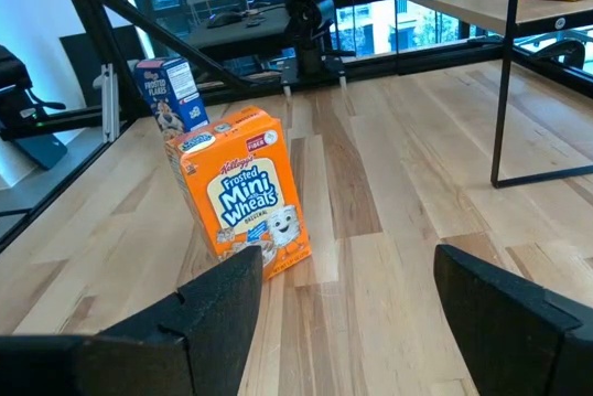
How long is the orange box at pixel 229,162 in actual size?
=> The actual length of the orange box at pixel 229,162 is close to 127 millimeters.
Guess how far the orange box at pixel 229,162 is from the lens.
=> The range from the camera to the orange box at pixel 229,162 is 236 millimeters.
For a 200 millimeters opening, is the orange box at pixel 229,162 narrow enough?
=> Yes.
